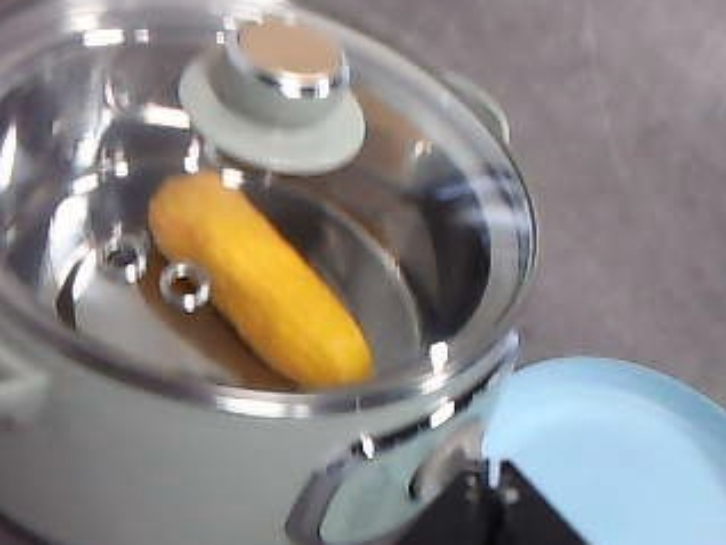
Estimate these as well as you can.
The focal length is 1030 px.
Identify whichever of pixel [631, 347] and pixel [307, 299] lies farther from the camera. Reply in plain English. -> Pixel [631, 347] is further.
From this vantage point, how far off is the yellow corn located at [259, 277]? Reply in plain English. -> Looks like 0.46 metres.
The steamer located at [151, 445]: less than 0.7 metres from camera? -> yes
